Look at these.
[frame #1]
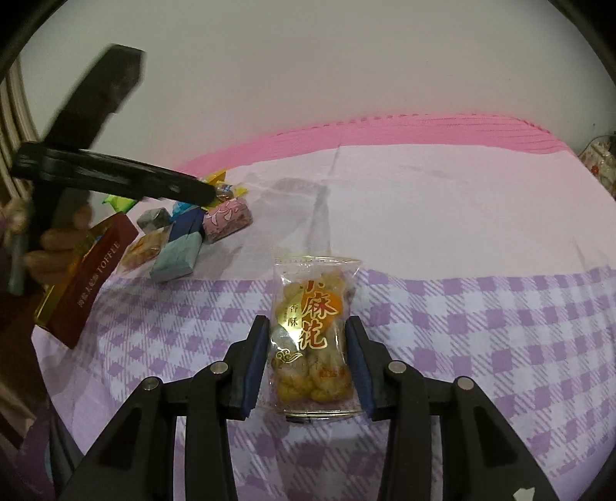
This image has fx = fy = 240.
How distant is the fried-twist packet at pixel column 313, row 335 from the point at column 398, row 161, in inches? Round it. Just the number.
10

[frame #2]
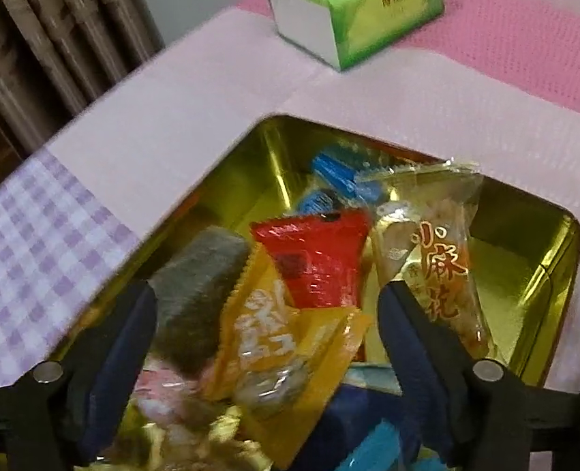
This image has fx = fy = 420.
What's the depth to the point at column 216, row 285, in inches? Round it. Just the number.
7

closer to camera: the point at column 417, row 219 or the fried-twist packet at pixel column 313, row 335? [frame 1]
fried-twist packet at pixel column 313, row 335

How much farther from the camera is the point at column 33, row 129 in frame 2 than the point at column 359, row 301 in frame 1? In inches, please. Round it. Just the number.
27

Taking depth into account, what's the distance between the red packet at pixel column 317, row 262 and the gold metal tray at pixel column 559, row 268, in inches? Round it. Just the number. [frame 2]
5

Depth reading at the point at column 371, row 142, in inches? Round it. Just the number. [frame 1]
12

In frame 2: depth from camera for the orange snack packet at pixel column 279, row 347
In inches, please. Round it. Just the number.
7

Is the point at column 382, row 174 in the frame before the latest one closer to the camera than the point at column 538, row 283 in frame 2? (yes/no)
no

